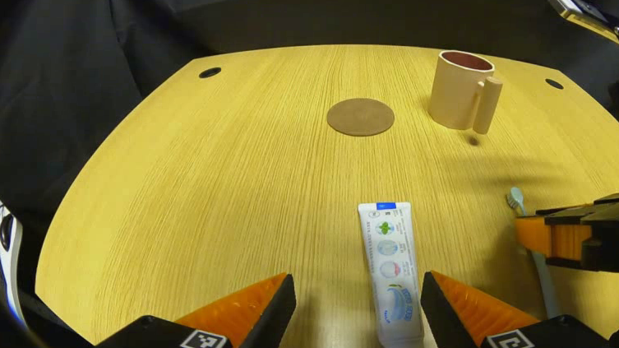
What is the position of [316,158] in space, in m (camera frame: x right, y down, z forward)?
(0.007, -0.018, 0.266)

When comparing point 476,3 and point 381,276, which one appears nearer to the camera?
point 381,276

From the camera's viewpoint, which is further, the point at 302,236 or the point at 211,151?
the point at 211,151

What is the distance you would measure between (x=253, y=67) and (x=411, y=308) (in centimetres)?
49.7

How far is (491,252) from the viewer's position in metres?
0.163

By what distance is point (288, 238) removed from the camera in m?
0.206

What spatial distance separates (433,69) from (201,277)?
481mm

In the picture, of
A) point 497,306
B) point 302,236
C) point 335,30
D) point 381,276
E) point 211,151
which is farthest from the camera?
point 335,30

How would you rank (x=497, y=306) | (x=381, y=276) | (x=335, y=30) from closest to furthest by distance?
1. (x=497, y=306)
2. (x=381, y=276)
3. (x=335, y=30)

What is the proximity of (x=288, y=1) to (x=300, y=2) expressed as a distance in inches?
1.10

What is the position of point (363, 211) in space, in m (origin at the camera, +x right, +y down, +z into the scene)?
(0.043, 0.035, 0.203)

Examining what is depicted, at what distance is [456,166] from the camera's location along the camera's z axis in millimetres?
232

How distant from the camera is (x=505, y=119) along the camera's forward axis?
0.901ft

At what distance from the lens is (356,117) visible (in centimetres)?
30.4

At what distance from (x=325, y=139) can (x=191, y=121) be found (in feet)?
0.699

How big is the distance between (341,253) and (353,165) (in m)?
0.102

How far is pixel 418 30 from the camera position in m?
0.458

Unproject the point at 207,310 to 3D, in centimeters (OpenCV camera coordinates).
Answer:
(-5.2, 7.2, 10.2)

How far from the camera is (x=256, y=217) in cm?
22.4

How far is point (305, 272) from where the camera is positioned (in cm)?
18.3

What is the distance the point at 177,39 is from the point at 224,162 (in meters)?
0.571

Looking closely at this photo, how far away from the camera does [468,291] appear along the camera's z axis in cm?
10.1
